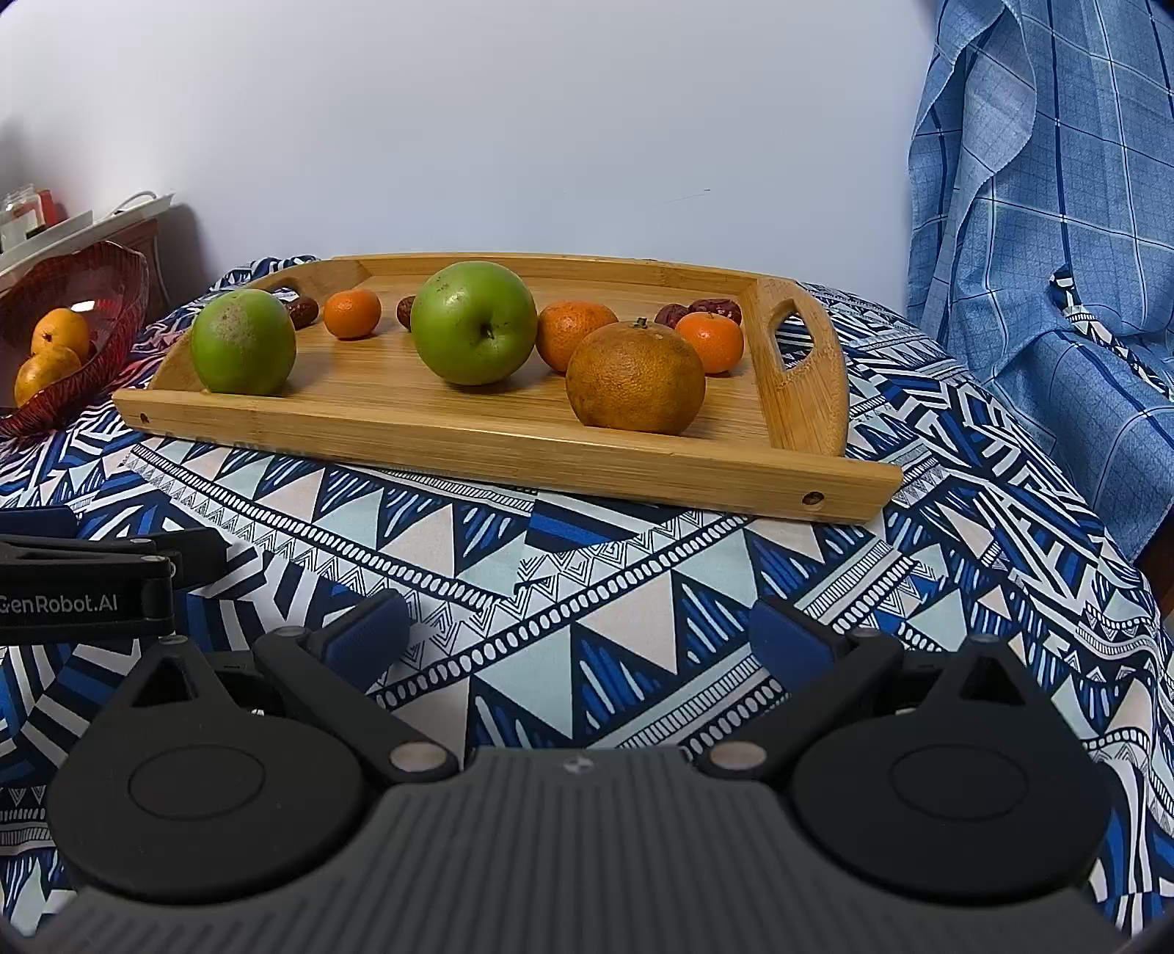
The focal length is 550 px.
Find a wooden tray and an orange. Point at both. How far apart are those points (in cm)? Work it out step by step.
Wooden tray: pixel (780, 468), depth ≈ 17.3 cm
Orange: pixel (715, 336), depth ≈ 25.3 cm
Offset in the image plane ≈ 6.3 cm
Depth offset = 25.3 - 17.3 = 8.0 cm
Straight-line distance = sqrt(offset in the image plane^2 + depth offset^2) = sqrt(6.3^2 + 8.0^2) = 10.2 cm
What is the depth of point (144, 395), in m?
0.22
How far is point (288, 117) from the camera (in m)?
0.49
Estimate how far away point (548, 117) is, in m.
0.49
